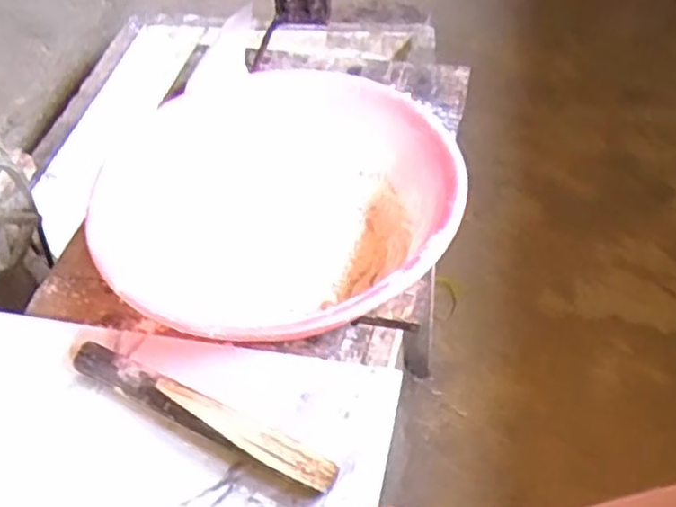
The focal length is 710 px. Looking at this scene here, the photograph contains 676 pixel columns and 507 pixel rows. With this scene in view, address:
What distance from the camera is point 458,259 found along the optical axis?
1.899m

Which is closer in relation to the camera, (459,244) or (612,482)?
(612,482)

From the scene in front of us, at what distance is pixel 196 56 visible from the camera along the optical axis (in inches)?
47.44

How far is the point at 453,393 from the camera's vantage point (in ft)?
5.582

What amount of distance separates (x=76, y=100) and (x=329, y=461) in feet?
6.336

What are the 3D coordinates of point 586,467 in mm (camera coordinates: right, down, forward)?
(576, 496, 1644)

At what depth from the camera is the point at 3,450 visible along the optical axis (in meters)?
0.729

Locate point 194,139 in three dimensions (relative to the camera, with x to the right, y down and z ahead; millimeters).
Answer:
(-199, -158, 991)

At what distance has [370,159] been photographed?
0.946 metres

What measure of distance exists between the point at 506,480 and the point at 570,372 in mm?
331

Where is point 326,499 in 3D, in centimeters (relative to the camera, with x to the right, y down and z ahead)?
(-1.0, 22.8, 66.0)

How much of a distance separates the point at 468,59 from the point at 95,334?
220.3cm

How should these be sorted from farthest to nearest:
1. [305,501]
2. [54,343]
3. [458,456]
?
[458,456], [54,343], [305,501]

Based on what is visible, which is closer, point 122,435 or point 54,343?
point 122,435

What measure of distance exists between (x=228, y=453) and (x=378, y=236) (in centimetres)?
33.0

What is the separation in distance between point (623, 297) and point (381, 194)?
4.141 ft

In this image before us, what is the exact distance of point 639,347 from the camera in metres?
1.795

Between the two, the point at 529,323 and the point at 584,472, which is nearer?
the point at 584,472

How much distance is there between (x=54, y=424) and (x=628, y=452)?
1.374 m

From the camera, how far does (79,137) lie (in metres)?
2.176

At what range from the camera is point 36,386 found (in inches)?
30.68

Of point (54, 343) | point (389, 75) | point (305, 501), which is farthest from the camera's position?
point (389, 75)

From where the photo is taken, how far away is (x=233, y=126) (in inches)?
39.25
